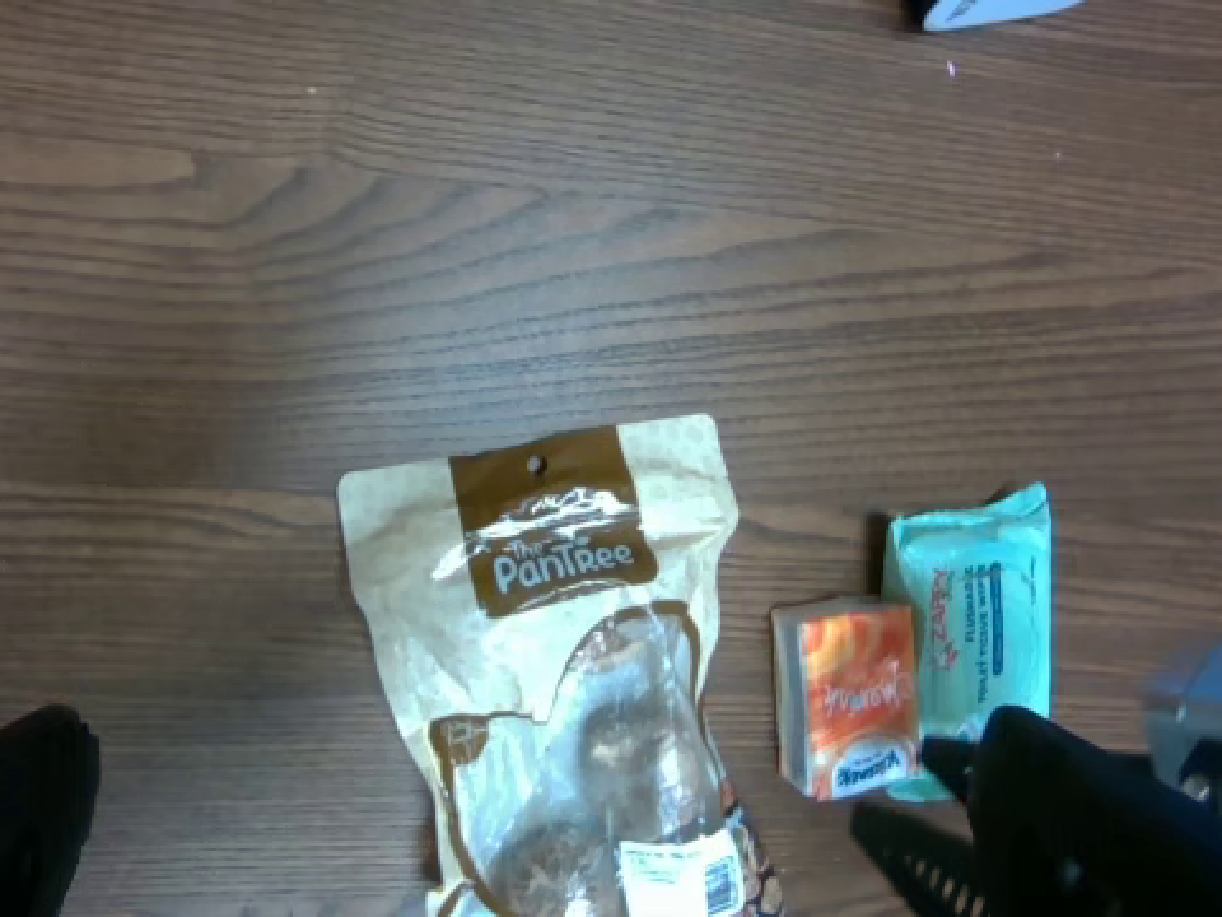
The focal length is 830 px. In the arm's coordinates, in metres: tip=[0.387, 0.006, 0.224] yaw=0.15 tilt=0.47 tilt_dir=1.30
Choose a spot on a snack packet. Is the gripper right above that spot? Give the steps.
Snack packet: at (530, 548)
Going straight down, the gripper lands at: (398, 531)
Error right in the image ≈ 0.049 m
Error up in the image ≈ -0.005 m
Image right, in the arm's axes = (cos(yaw), sin(yaw)) = (cos(0.15), sin(0.15)) = (0.989, 0.149)
Image up, in the arm's axes = (-sin(yaw), cos(yaw)) = (-0.149, 0.989)
Move = error right × image right + error up × image up = 0.049 × (0.989, 0.149) + (-0.005) × (-0.149, 0.989) = (0.049, 0.002) m
Target = tip + move = (0.387, 0.006) + (0.049, 0.002) = (0.436, 0.008) m
Distance to move = √(0.049² + 0.002²) = 0.049 m
Lined up (within 0.02 m)? 0.049 ≥ 0.02, so no
